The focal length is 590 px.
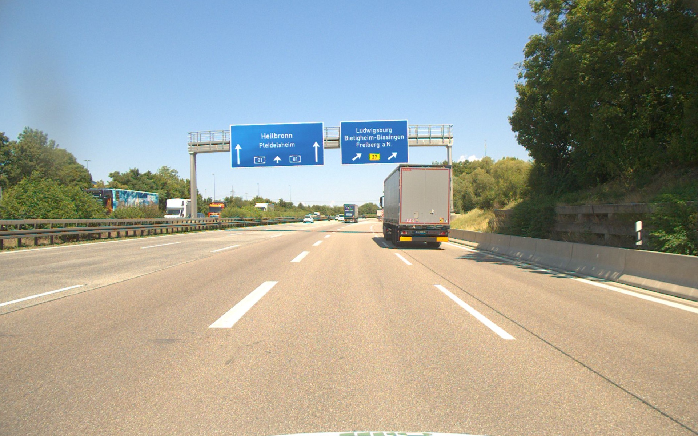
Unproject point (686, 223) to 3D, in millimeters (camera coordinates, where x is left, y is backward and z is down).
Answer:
(-7783, -13785, 195)

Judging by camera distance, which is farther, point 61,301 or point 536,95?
point 536,95

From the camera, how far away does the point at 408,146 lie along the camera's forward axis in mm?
55918

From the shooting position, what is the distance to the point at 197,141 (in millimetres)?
57022

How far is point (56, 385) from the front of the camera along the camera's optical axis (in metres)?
5.32

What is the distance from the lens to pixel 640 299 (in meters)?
11.5

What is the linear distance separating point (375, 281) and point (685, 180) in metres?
9.33

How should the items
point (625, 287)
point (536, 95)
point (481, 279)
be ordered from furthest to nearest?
point (536, 95)
point (481, 279)
point (625, 287)

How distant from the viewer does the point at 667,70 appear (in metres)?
17.3

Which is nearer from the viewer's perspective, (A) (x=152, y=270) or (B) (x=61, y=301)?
(B) (x=61, y=301)

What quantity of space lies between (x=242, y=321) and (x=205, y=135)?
5071 cm

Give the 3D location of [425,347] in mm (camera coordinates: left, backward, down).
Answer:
(-851, -7039, 1520)

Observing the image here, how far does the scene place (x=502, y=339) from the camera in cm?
757

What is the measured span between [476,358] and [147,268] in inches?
501

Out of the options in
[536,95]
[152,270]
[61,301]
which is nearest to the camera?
[61,301]

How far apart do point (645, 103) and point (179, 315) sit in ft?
56.9

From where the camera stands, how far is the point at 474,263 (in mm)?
19855

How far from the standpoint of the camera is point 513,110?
28.0m

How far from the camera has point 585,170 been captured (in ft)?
76.1

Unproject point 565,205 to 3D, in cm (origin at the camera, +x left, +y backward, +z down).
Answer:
(-808, -2253, -32)

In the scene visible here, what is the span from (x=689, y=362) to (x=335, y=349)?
12.8 ft

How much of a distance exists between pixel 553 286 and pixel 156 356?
9587mm

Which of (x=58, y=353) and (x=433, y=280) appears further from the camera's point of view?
(x=433, y=280)
